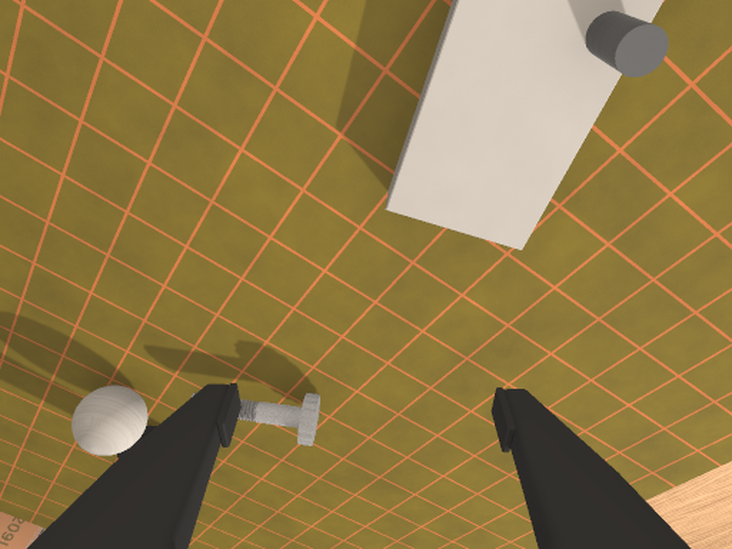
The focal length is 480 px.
Query: In terms of distance to the camera, which is greater: the spot at pixel 483,200 or the ball @ 109,421? Format: JSON
Result: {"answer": "ball @ 109,421"}
Query: Checking: how far is the cylinder @ 626,43 from my camera right now (cm)? Format: JSON
Result: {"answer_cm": 20.9}
Query: Need depth of the bolt @ 285,415 from the camera. (in cm) Format: JSON
Result: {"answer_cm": 45.2}
Query: Based on this photo, what's the distance between the cylinder @ 626,43 and the spot at pixel 488,485 (cm)? Format: JSON
Result: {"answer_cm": 47.1}
Query: How much farther into the scene does the spot at pixel 488,485 lie than the spot at pixel 679,157 (cm)? Format: JSON
Result: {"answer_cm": 22.6}
Query: Tell me the distance from the camera to the box @ 503,113. (in cm) Format: JSON
Result: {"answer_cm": 27.7}
Query: Work out how far the ball @ 109,421 is from the box @ 503,113. (in cm) Format: JSON
Result: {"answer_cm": 42.8}
